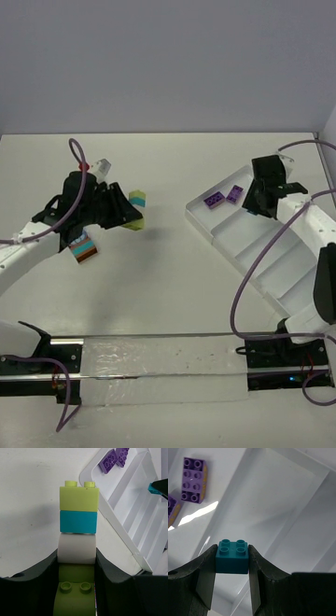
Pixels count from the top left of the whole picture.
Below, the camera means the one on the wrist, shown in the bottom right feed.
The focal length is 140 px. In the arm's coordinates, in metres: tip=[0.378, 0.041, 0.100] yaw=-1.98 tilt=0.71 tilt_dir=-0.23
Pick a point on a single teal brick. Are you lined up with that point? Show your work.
Single teal brick: pixel (232, 556)
Going straight down, the gripper lands at: (232, 548)
Error right in the image: about 0.004 m
Error up in the image: about -0.002 m
Image right, in the arm's axes = (cos(yaw), sin(yaw)) = (cos(-1.98), sin(-1.98)) = (-0.398, -0.917)
Image up, in the arm's axes = (-sin(yaw), cos(yaw)) = (0.917, -0.398)
Move = error right * image right + error up * image up = 0.004 * (-0.398, -0.917) + (-0.002) * (0.917, -0.398) = (-0.003, -0.003) m
New position = tip + move = (0.378, 0.041) + (-0.003, -0.003) = (0.375, 0.038) m
Distance to move = sqrt((-0.003)^2 + (-0.003)^2) = 0.004 m
Lined up (within 0.02 m)? 0.004 < 0.02, so yes
